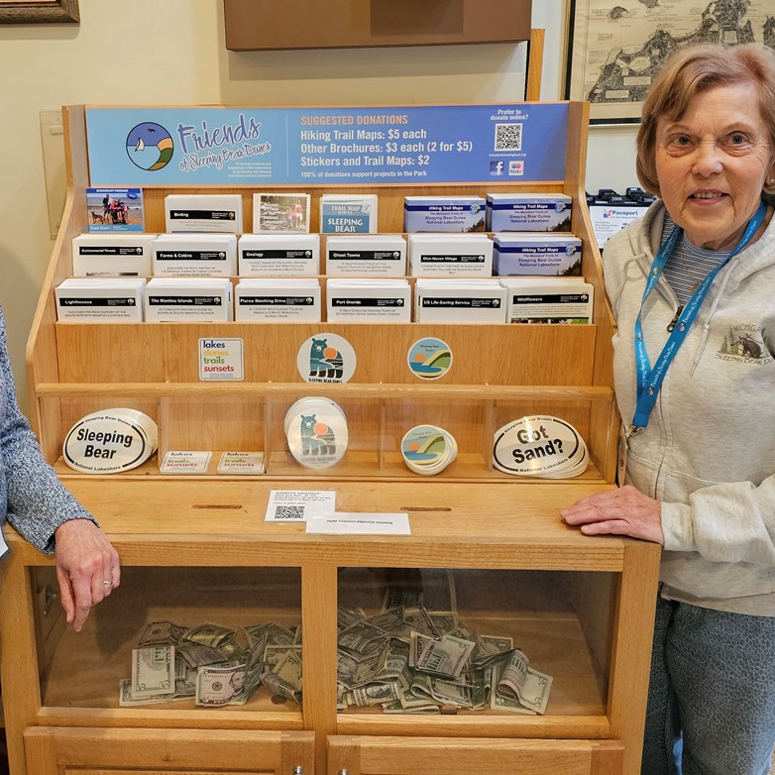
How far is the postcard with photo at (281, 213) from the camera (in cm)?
173.8
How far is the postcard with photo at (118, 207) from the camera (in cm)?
175.5
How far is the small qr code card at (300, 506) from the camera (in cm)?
142.3
